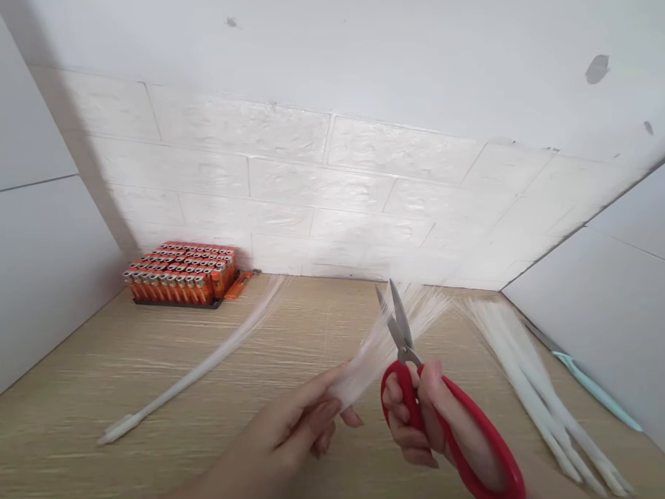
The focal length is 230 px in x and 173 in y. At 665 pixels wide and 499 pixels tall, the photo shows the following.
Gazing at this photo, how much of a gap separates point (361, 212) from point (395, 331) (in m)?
0.231

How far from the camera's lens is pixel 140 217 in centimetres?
36.5

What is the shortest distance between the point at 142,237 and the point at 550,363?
70.4 cm

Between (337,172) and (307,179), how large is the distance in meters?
0.043

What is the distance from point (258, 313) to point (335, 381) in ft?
0.644

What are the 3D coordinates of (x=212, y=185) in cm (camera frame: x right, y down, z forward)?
(-17.0, -12.0, 32.8)

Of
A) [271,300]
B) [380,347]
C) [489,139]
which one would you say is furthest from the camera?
[271,300]

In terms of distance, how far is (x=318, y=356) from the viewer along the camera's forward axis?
31.5cm

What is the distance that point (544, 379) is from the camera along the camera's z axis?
309mm

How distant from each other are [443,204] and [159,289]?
0.455 meters

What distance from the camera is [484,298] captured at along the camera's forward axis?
473 millimetres

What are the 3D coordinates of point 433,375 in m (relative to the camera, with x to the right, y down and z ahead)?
(0.071, 0.118, 0.162)

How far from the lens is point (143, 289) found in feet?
1.113

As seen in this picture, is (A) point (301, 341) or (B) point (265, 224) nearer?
(A) point (301, 341)

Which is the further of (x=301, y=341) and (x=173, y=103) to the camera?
(x=301, y=341)

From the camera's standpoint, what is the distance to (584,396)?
30.6cm

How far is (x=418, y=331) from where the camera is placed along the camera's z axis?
0.876 feet

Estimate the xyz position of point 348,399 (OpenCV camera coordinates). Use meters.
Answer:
(0.015, 0.180, 0.211)

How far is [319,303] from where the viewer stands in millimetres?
402

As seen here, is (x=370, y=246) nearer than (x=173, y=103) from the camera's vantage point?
No

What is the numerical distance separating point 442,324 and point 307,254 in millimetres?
286

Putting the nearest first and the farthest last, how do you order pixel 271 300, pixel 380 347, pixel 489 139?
pixel 380 347, pixel 489 139, pixel 271 300

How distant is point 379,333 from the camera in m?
0.228
